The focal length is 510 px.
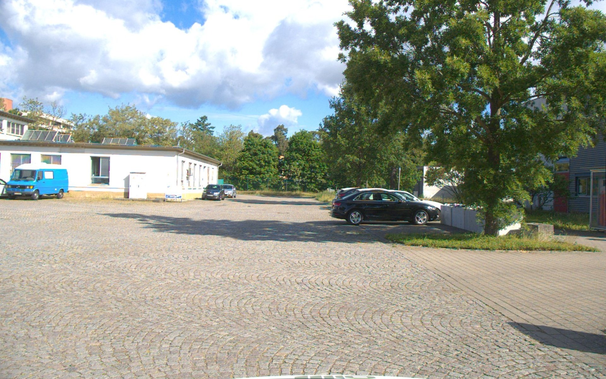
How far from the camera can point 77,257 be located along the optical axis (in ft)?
33.2

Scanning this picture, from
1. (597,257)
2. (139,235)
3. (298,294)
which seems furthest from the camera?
(139,235)

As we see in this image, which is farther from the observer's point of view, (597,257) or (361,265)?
(597,257)

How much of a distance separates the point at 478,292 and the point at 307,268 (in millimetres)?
3248

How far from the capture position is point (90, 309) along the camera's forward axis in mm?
6197

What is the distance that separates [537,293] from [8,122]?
5398 centimetres

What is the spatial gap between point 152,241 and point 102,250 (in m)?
2.36

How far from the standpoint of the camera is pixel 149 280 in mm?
8021

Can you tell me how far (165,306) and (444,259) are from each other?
6741 millimetres

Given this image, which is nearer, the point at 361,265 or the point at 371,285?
the point at 371,285

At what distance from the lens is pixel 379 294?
735cm

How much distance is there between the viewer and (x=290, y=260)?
1048 cm

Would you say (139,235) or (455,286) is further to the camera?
(139,235)

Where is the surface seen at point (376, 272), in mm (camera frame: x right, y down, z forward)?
(1247, 1494, 9270)

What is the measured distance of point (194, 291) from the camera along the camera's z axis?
24.0 feet

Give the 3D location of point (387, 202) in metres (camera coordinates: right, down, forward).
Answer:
(3.42, 0.65, 21.80)

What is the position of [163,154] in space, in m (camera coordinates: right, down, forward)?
(-11.85, -2.46, 41.65)

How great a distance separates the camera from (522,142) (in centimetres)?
1334

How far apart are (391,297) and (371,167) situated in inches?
1519

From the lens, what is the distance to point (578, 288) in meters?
8.04

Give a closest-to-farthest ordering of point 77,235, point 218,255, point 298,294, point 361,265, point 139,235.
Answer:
point 298,294
point 361,265
point 218,255
point 77,235
point 139,235

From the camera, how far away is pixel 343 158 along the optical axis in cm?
4153

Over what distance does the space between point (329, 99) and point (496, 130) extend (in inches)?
1152
